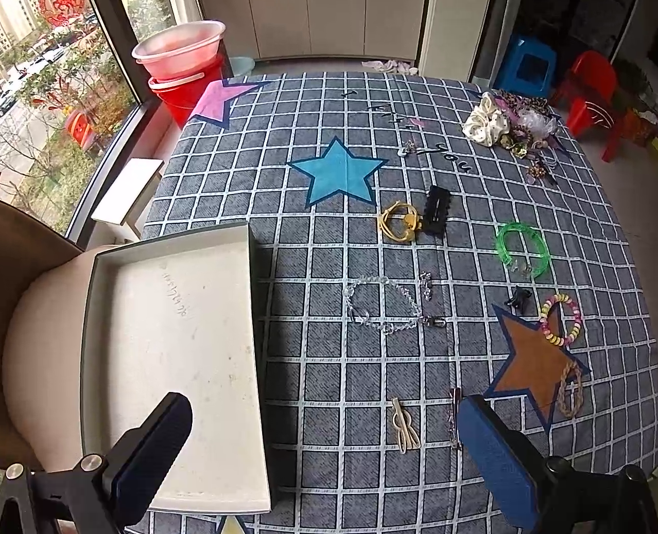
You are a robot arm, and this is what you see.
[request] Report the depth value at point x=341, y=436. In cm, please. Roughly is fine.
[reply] 27 centimeters
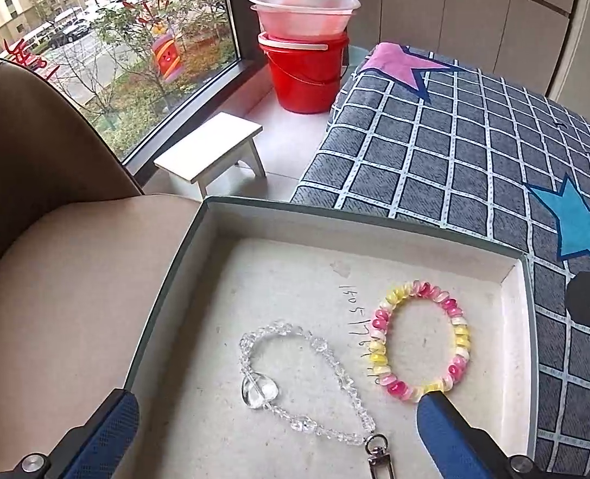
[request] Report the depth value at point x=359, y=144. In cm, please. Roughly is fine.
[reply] 29 centimeters
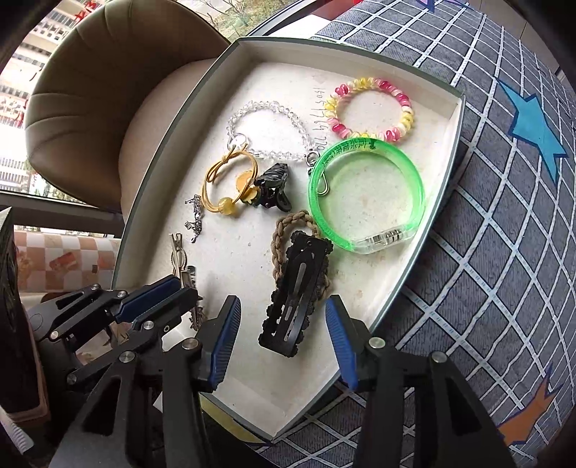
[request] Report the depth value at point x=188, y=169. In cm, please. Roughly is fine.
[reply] 19 centimeters
